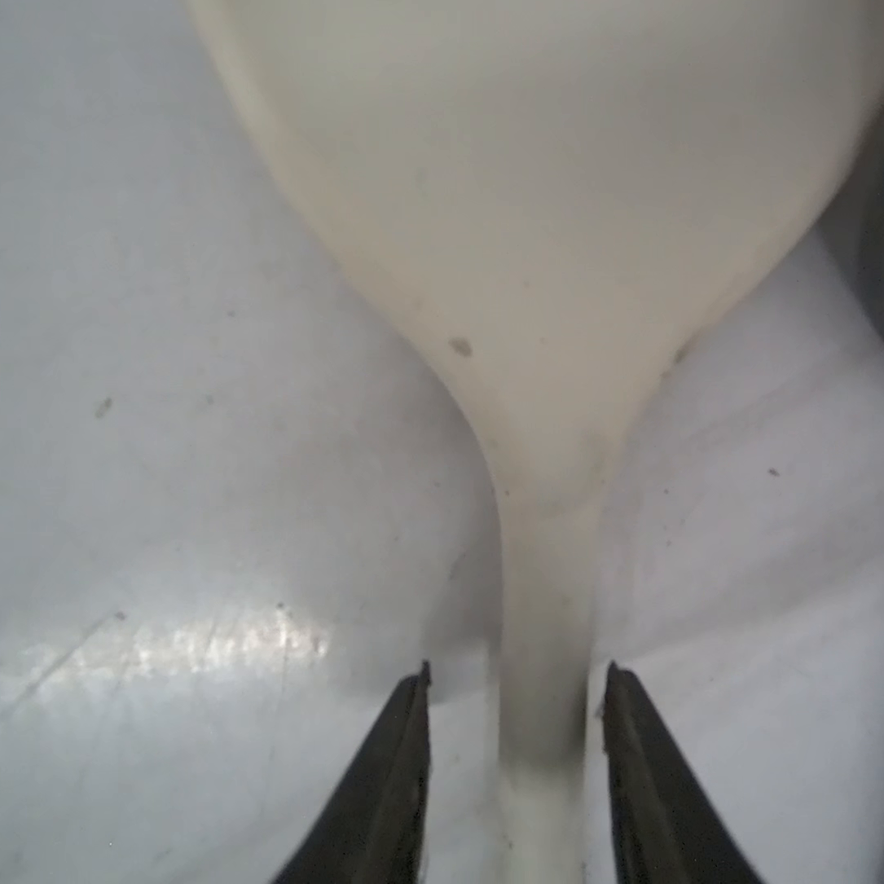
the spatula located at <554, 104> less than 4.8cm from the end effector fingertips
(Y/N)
N

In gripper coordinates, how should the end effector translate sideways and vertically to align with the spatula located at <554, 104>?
0.4cm to the right / 8.8cm up

